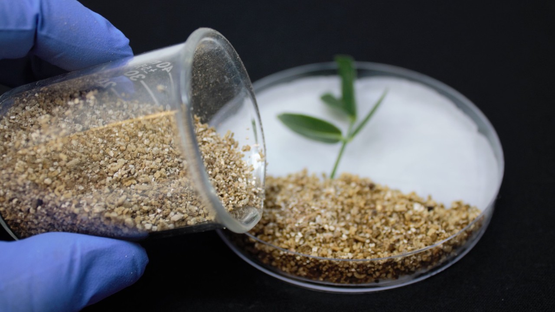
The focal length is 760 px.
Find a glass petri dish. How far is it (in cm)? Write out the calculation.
Position in the image: (380, 170)
Opposite edges: (226, 244), (491, 124)
Apparent size = sqrt((491 - 226)^2 + (244 - 124)^2) = 291 px
Actual size: about 8.9 cm
Depth = focal length * actual size / apparent size = 760 * 8.9 / 291 = 23.2 cm
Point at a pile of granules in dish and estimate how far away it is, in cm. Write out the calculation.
Position in the image: (354, 229)
Opposite edges: (256, 226), (471, 232)
Apparent size = sqrt((471 - 256)^2 + (232 - 226)^2) = 215 px
Actual size: about 6.0 cm
Depth = focal length * actual size / apparent size = 760 * 6.0 / 215 = 21.2 cm
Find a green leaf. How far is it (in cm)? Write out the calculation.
Position in the image: (347, 84)
Opposite edges: (343, 55), (352, 120)
Apparent size = sqrt((352 - 343)^2 + (120 - 55)^2) = 66 px
Actual size: about 2.2 cm
Depth = focal length * actual size / apparent size = 760 * 2.2 / 66 = 25.3 cm
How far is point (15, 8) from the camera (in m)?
0.19
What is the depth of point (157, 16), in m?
0.29
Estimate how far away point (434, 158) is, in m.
0.24
